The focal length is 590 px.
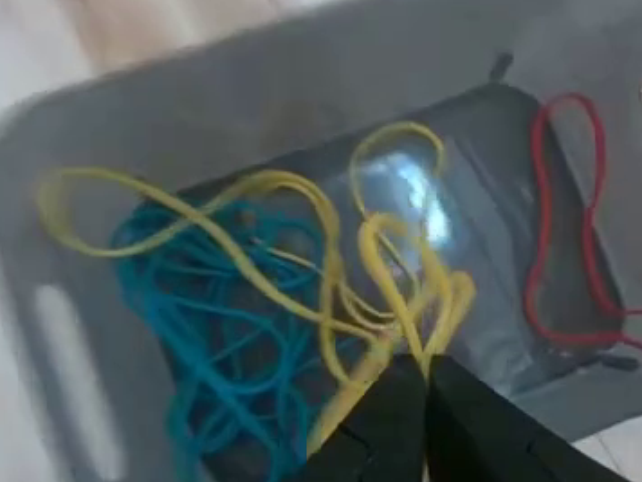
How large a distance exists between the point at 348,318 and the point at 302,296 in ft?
0.07

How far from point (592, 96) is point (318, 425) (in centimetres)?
17.5

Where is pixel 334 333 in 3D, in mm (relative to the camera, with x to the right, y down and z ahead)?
(6, 35, 223)

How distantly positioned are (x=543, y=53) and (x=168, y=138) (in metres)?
0.16

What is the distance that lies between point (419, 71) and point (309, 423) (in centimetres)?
14.7

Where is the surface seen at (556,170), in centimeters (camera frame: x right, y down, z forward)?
(9.6, -2.9, 23.4)

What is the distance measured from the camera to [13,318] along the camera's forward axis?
0.752 feet

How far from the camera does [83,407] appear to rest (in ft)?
0.73

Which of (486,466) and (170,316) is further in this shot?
(170,316)

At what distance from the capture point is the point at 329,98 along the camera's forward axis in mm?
240

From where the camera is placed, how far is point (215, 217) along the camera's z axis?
0.23 metres

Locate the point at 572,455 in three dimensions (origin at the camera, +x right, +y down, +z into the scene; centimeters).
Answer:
(2.9, 2.5, 6.5)

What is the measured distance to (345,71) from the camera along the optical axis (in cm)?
24.2

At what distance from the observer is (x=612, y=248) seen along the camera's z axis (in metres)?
0.23

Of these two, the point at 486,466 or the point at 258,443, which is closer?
the point at 486,466

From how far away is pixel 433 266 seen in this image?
22.7cm

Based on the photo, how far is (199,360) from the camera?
0.22 meters

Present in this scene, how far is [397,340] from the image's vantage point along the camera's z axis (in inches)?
8.80

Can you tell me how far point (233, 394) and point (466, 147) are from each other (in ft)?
0.44

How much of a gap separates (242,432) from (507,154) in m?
0.15
